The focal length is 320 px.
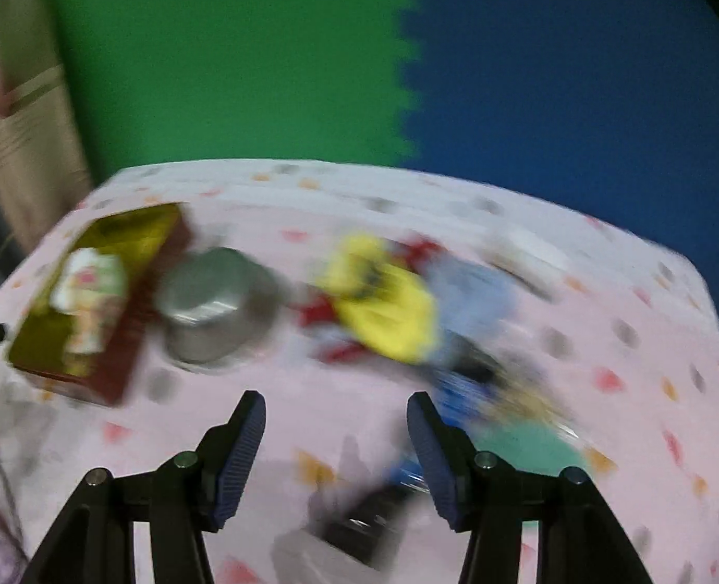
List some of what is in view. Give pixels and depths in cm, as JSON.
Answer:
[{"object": "tin", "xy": [96, 363], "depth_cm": 17.5}]

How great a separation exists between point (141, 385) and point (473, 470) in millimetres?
265

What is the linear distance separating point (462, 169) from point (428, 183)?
0.198 feet

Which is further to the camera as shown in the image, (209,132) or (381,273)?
(209,132)

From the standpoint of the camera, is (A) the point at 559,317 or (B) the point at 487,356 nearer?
(B) the point at 487,356

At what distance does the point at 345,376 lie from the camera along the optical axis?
231 mm

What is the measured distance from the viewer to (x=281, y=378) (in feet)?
0.754

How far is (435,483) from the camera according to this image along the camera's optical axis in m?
0.079

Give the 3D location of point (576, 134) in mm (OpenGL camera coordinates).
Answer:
(290, 211, -315)

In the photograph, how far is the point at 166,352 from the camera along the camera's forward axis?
244mm

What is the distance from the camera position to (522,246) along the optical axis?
0.950 feet

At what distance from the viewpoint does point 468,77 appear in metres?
0.324

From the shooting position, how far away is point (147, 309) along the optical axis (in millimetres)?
249

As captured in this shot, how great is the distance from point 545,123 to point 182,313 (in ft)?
1.515

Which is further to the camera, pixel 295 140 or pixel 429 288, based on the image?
pixel 295 140

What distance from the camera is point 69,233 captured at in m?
0.398

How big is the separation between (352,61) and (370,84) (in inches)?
1.64

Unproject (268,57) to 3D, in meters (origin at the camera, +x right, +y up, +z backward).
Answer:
(-0.124, 0.348, -0.366)
